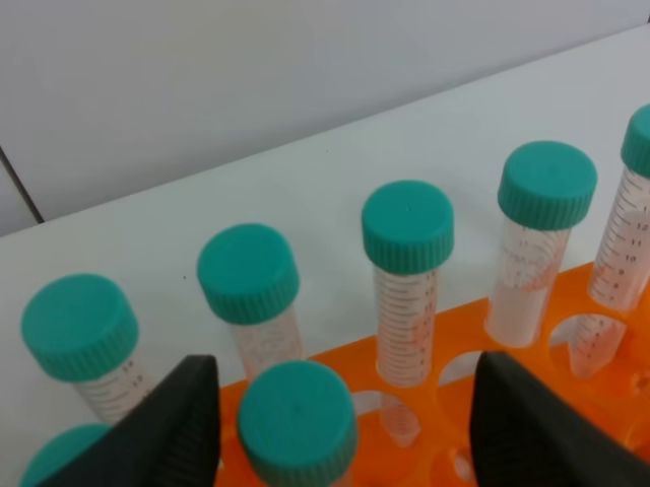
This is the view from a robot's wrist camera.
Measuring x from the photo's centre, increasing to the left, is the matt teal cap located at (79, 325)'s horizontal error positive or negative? positive
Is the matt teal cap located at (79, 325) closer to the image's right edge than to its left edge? no
